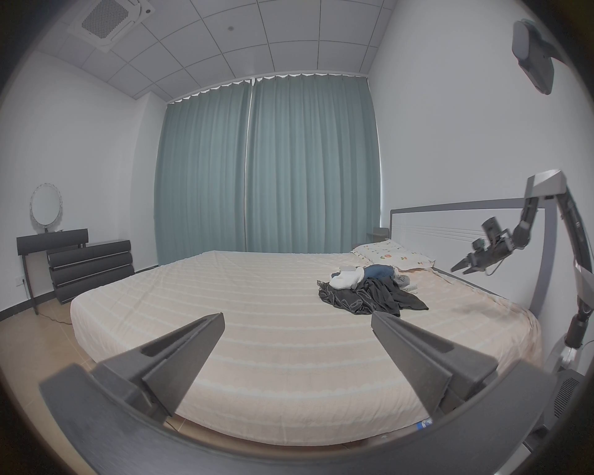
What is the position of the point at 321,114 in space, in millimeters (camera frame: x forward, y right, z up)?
(1767, 323, 1602)

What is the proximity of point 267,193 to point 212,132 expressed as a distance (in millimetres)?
1268

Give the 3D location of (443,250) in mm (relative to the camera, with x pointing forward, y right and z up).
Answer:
(794, 933, -83)

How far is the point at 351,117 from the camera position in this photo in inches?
68.68

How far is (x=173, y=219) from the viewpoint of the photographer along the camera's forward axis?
2.04 metres

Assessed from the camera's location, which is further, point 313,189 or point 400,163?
point 313,189

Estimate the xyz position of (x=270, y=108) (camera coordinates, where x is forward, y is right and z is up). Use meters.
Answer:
(1.789, -0.346, 1.743)

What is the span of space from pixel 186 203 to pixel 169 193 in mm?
397

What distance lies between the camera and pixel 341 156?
5.985ft

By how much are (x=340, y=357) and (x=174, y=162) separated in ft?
9.60

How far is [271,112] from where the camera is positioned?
179.7 centimetres

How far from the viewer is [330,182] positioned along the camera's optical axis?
73.56 inches

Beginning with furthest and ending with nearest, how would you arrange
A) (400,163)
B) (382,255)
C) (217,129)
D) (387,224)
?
(217,129) > (387,224) > (400,163) > (382,255)

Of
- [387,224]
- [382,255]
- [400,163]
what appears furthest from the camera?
[387,224]

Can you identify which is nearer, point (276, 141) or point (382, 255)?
point (382, 255)

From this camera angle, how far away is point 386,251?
1177 millimetres

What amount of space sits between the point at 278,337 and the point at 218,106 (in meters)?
2.86

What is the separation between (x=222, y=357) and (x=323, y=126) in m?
2.31

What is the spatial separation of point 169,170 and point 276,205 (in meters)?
1.82

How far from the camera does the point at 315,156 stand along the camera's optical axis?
1837 mm

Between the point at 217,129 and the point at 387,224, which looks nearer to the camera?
the point at 387,224

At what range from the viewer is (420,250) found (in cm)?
103.9

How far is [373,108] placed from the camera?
169.0cm
